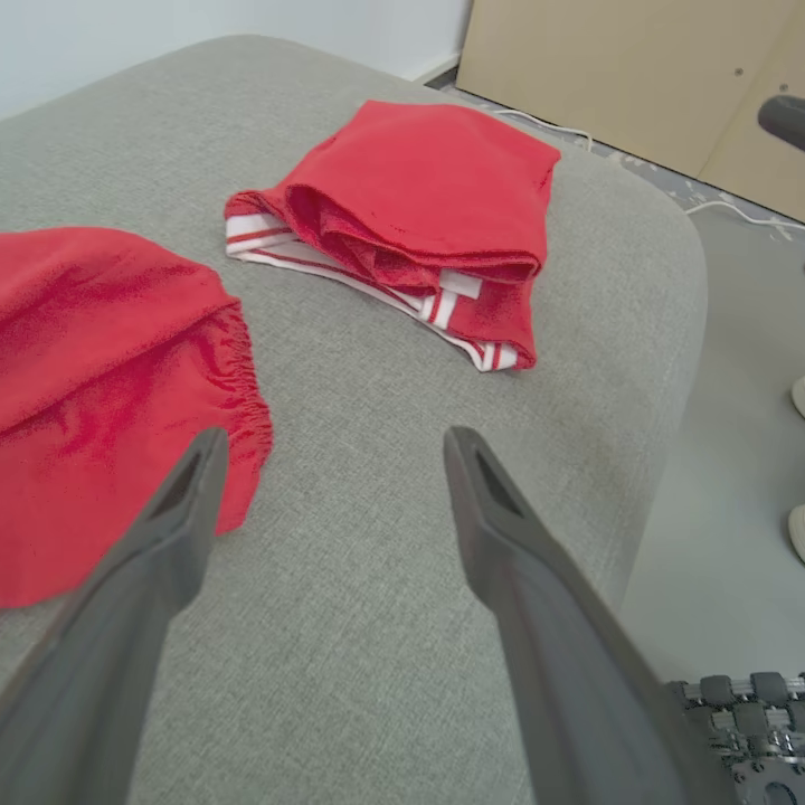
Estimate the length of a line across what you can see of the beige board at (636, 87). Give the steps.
True size ≈ 58.4 cm
Edges: (460, 87), (749, 87)
Apparent size = 749 - 460 = 289 px
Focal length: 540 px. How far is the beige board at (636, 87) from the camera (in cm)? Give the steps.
Depth = focal length · true size / apparent size = 540 · 58.4 / 289 = 109.1 cm
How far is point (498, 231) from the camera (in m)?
0.263
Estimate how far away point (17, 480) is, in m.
0.173
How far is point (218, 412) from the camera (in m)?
0.186
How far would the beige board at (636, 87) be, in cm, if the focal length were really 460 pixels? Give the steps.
Depth = focal length · true size / apparent size = 460 · 58.4 / 289 = 93.0 cm
